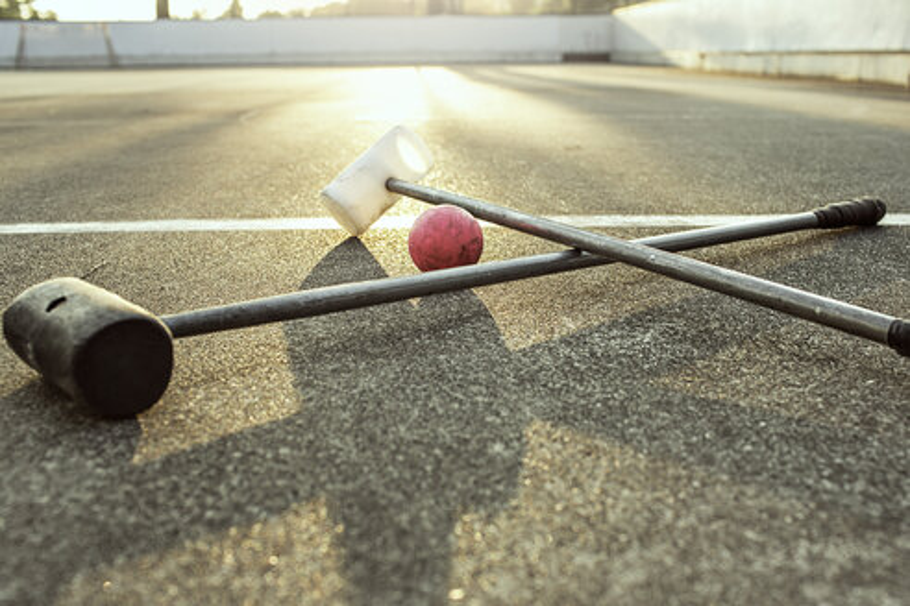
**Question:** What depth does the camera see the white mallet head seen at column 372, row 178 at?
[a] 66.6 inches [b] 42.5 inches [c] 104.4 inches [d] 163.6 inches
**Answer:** b

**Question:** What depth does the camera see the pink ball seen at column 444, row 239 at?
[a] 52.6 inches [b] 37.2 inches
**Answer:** b

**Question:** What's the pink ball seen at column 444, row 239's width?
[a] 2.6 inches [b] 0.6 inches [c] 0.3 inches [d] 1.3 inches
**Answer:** a

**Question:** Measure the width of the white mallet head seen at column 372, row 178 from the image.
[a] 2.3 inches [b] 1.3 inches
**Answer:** a

